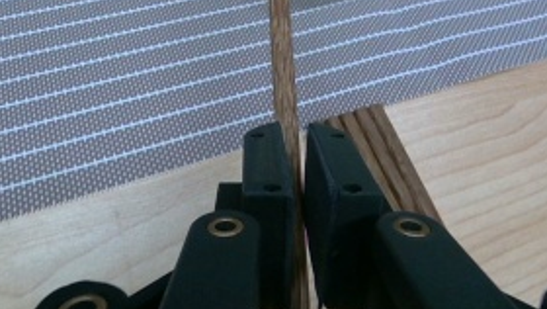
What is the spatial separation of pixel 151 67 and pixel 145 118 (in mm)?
27

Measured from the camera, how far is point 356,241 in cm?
8.1

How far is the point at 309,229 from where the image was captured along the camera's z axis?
0.10m

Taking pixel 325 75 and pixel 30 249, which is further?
pixel 325 75

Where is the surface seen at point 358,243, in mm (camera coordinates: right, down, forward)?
(16, 17, 81)

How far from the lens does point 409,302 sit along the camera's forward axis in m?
0.06

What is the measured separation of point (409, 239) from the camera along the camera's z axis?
0.07 meters

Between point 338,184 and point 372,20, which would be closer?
point 338,184

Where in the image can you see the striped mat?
[83, 40]

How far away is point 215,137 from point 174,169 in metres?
0.02

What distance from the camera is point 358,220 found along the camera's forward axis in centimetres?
8.0

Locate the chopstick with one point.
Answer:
[284,59]

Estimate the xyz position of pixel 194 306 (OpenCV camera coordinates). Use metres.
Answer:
(-0.011, 0.020, 0.056)

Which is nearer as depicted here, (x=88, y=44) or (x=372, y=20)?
(x=88, y=44)

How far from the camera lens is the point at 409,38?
215 millimetres

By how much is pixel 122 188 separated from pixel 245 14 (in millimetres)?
106

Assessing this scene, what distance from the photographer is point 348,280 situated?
8.2cm

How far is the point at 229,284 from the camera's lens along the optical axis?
60 mm

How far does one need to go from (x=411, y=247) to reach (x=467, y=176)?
0.13m
